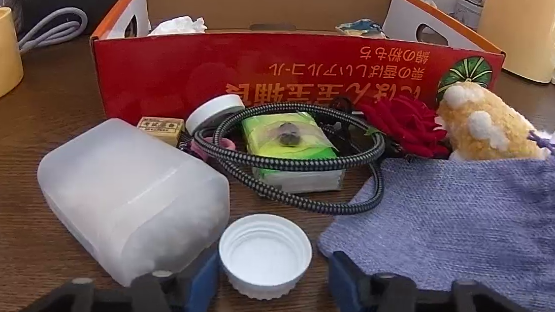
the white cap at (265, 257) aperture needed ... 4 centimeters
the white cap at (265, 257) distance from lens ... 15 centimeters
